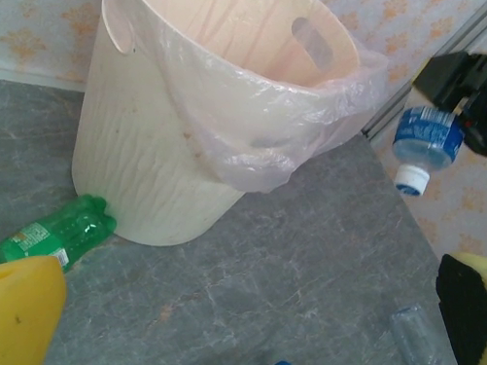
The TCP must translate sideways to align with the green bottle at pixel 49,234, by 193 millimetres to the left.
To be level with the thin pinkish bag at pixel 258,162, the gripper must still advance 200 millimetres.
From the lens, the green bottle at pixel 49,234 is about 370 millimetres away.
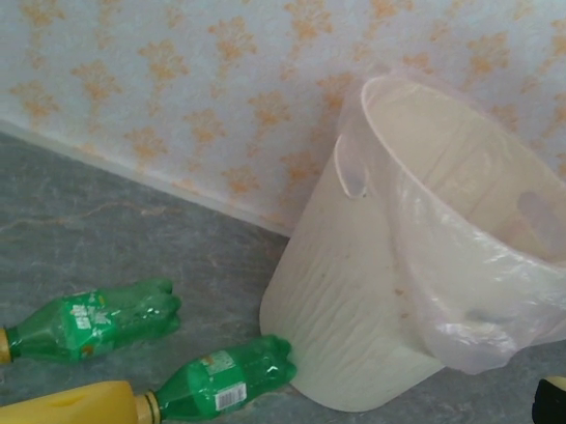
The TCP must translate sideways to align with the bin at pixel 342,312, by 9 millimetres to the right.
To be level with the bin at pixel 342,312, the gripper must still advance 238 millimetres.
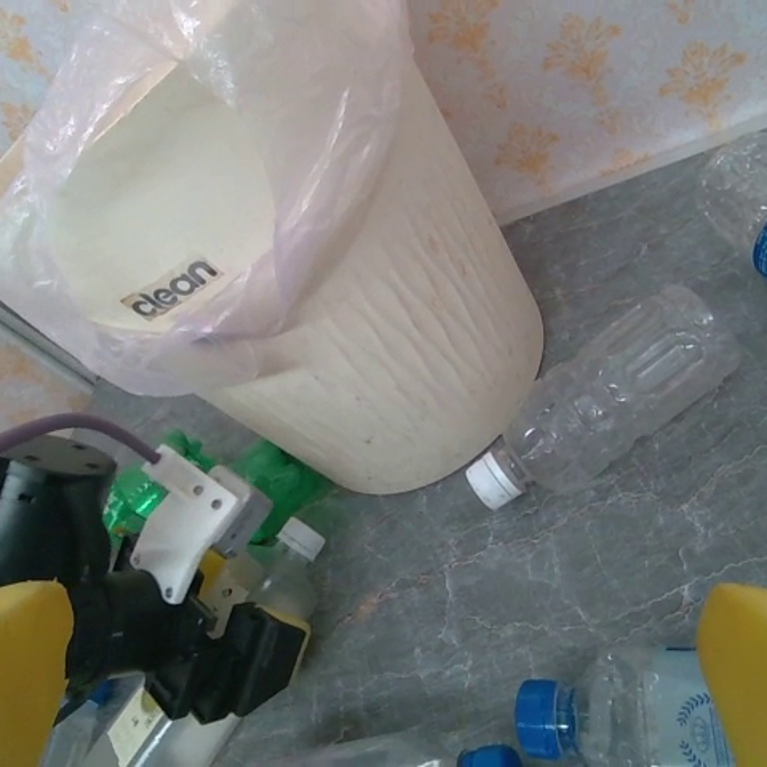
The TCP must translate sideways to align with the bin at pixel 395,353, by 5 millimetres to the right.
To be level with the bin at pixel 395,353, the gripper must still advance 250 millimetres.
